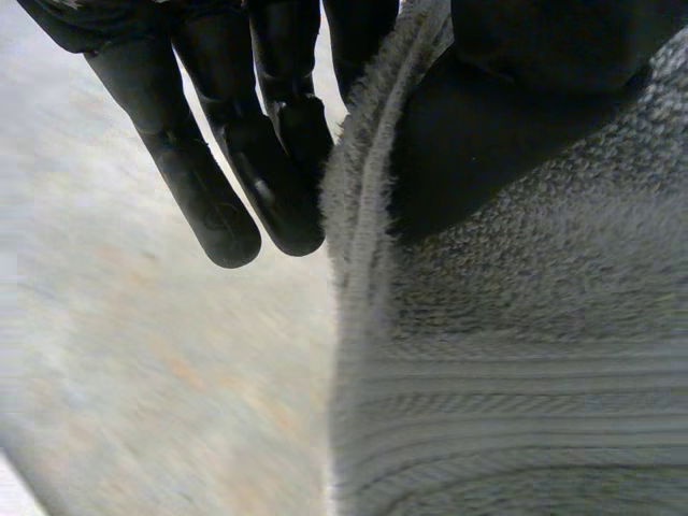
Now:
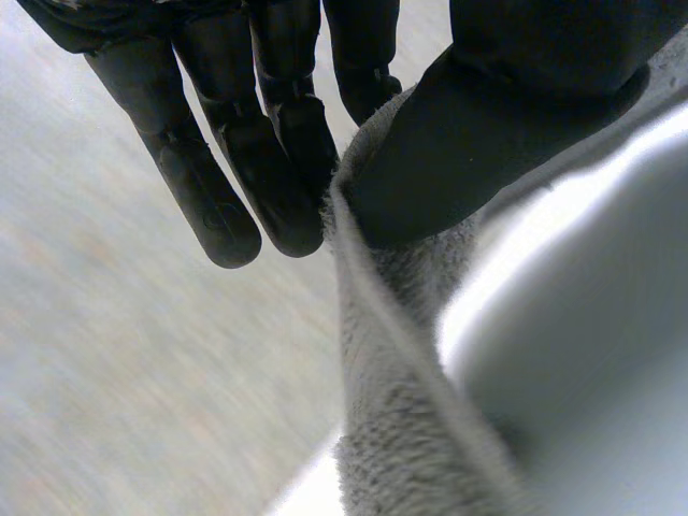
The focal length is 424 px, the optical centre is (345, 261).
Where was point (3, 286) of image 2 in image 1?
[259, 455]
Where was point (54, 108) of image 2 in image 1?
[278, 270]
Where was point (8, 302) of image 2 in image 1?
[264, 472]
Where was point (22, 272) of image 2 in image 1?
[272, 439]
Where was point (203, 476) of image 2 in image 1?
out of view
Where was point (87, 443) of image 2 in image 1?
out of view
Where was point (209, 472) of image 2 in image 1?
out of view
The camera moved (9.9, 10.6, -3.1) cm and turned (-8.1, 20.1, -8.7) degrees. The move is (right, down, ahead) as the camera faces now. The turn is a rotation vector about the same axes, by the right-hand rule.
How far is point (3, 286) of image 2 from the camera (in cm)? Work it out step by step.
Same point in image 1: (259, 455)
Lens distortion: small
Corrected for the turn = (259, 455) rotated by (8.1, -20.1, 8.7) degrees = (66, 382)
Parallax in y = 382 - 286 = 96 px
Pixels from centre = 382 - 261 = 121 px
Depth = (focal length * move down - pixels from centre * move ahead) / parallax = (424 * 10.6 - 121 * (-3.1)) / 96 = (4494.4 - (-375.1)) / 96 = 4869.5 / 96 = 50.7 cm
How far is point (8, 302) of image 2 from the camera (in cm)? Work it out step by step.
Same point in image 1: (264, 472)
Lens distortion: small
Corrected for the turn = (264, 472) rotated by (8.1, -20.1, 8.7) degrees = (71, 400)
Parallax in y = 400 - 302 = 98 px
Pixels from centre = 400 - 261 = 139 px
Depth = (focal length * move down - pixels from centre * move ahead) / parallax = (424 * 10.6 - 139 * (-3.1)) / 98 = (4494.4 - (-430.9)) / 98 = 4925.3 / 98 = 50.3 cm
